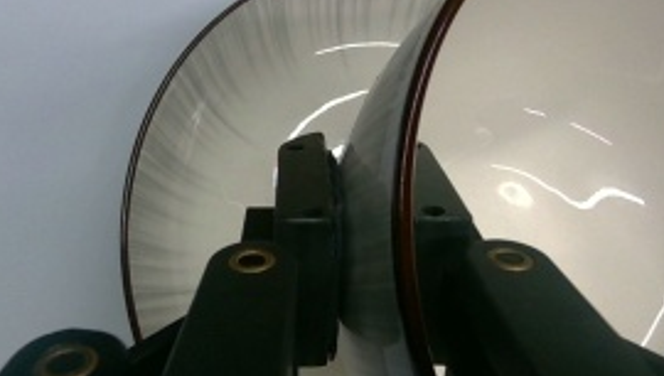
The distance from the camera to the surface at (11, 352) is 135 mm.
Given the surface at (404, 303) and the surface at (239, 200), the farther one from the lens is the surface at (239, 200).
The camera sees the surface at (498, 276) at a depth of 69 mm.
